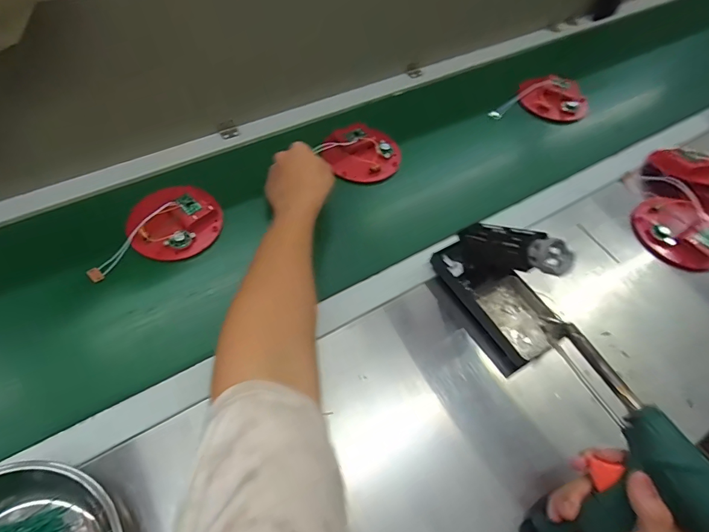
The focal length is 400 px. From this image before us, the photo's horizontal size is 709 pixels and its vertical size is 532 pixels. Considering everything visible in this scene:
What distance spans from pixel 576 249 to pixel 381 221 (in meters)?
0.638

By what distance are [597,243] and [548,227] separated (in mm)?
66

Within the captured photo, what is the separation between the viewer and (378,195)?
3.818ft

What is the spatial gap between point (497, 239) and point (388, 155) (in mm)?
258

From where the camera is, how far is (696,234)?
1.964 ft

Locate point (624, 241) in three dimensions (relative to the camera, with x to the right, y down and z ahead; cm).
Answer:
(38.4, -3.5, 61.0)

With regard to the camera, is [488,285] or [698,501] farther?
[488,285]

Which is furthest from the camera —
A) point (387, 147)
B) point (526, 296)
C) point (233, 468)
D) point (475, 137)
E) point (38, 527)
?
point (475, 137)

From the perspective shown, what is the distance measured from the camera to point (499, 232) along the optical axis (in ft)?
1.485

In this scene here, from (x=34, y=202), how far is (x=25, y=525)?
0.434 metres

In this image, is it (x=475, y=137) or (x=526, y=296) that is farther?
(x=475, y=137)

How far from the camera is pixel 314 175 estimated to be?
501mm

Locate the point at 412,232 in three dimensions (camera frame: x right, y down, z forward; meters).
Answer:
(0.159, -0.095, 1.151)

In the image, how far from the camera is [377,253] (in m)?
1.198

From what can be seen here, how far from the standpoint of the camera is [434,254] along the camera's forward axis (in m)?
0.515

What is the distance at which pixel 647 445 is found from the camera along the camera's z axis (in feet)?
1.114

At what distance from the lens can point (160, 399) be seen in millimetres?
415

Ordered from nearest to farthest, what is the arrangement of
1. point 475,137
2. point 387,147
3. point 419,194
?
point 387,147
point 475,137
point 419,194

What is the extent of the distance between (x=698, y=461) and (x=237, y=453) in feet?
1.133

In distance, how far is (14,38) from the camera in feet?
1.241

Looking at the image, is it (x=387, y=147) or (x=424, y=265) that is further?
(x=387, y=147)

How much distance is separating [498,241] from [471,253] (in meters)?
0.050

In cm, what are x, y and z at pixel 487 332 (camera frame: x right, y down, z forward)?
(15.7, 7.9, 49.3)
